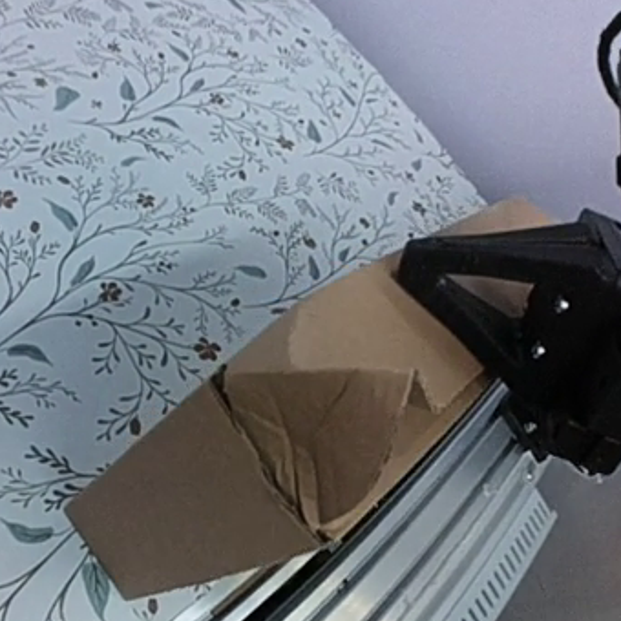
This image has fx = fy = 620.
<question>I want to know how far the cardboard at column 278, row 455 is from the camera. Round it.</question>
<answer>17 cm.</answer>
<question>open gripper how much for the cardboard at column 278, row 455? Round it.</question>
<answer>6 cm.</answer>
